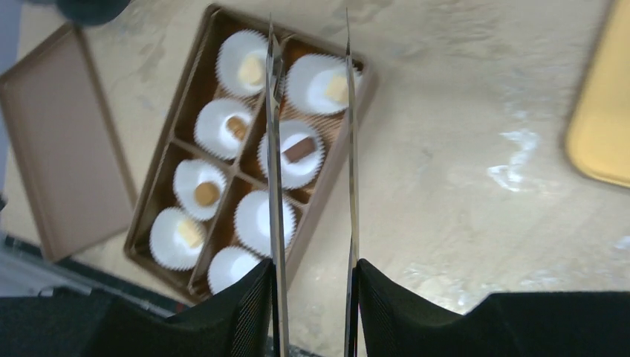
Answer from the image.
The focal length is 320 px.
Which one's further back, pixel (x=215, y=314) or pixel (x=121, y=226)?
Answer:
pixel (x=121, y=226)
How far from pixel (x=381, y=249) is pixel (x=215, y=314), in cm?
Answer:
approx. 29.5 centimetres
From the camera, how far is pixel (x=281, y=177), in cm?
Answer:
approx. 36.8 centimetres
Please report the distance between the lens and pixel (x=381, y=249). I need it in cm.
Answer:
approx. 35.4 centimetres
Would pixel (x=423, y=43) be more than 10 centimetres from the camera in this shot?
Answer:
yes
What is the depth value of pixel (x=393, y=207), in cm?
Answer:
approx. 34.9 centimetres
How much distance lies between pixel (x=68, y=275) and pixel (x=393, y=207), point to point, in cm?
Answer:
approx. 52.2 centimetres
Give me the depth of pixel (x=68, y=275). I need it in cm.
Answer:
approx. 50.9 centimetres
